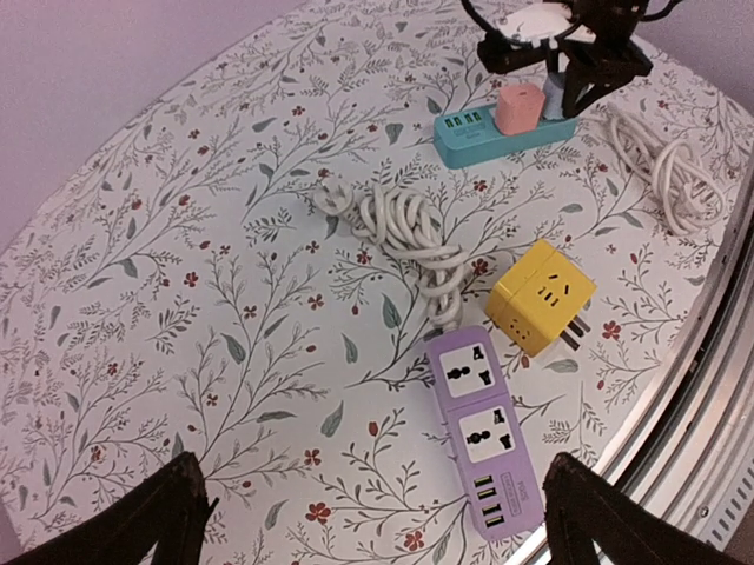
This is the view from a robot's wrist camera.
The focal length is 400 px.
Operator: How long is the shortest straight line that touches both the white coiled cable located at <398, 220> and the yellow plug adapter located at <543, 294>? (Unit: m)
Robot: 0.019
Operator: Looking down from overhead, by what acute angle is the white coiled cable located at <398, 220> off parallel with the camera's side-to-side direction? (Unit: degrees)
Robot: 48
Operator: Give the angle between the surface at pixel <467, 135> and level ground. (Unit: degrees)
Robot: 5
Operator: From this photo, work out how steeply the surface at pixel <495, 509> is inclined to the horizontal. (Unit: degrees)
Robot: 0
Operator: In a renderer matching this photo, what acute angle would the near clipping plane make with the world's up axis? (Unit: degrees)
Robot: 66
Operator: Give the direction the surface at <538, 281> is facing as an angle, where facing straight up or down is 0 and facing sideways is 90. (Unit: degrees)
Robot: 1
